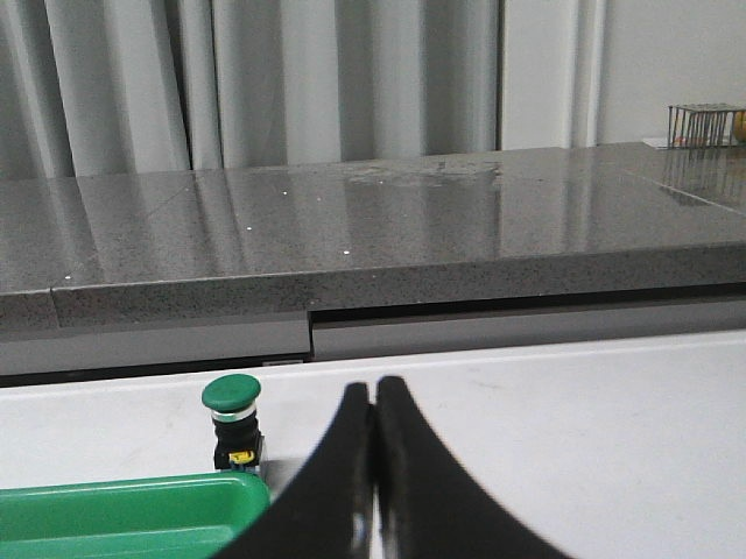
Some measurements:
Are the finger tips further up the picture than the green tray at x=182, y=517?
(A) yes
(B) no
A
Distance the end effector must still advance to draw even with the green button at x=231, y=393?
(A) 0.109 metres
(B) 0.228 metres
B
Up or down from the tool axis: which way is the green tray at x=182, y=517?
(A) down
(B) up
A
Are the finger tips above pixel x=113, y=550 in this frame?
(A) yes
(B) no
A
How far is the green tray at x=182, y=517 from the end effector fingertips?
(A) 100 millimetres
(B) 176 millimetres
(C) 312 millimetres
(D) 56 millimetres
C
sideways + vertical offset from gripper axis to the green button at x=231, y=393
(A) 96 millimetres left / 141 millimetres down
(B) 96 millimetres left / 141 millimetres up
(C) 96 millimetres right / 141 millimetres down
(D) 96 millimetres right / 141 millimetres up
A
